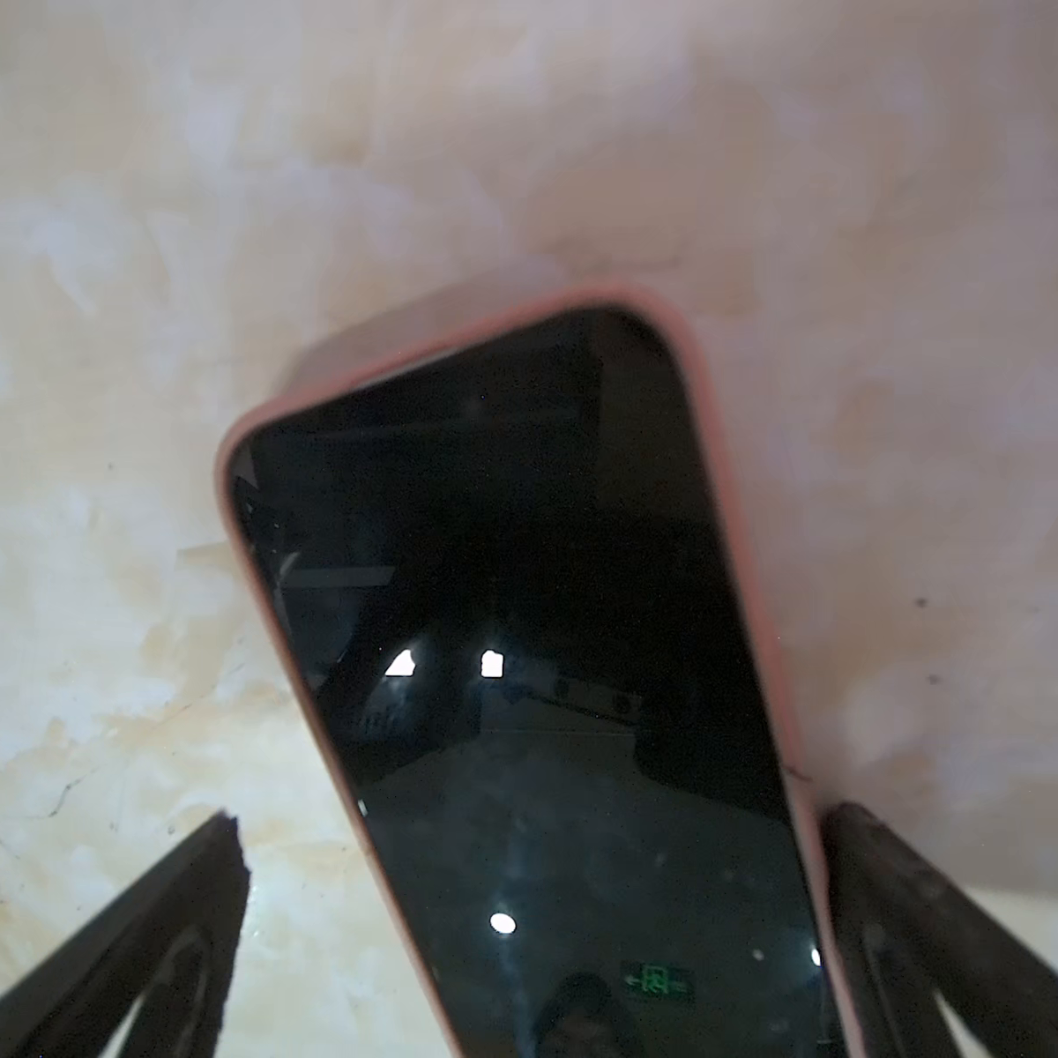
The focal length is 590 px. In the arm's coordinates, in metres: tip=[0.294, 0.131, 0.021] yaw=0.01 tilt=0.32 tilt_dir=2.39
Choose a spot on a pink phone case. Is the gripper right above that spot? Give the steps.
Pink phone case: at (726, 477)
Spot straight below the gripper: (529, 822)
Offset right in the image ≈ 0.028 m
Offset up in the image ≈ 0.054 m
Image right, in the arm's axes = (cos(yaw), sin(yaw)) = (cos(0.01), sin(0.01)) = (1.000, 0.010)
Image up, in the arm's axes = (-sin(yaw), cos(yaw)) = (-0.010, 1.000)
Move = offset right × image right + offset up × image up = 0.028 × (1.000, 0.010) + 0.054 × (-0.010, 1.000) = (0.027, 0.054) m
New position = tip + move = (0.294, 0.131) + (0.027, 0.054) = (0.321, 0.185) m
Length of the move = √(0.027² + 0.054²) = 0.060 m
Lined up (within 0.02 m)? 0.060 ≥ 0.02, so no
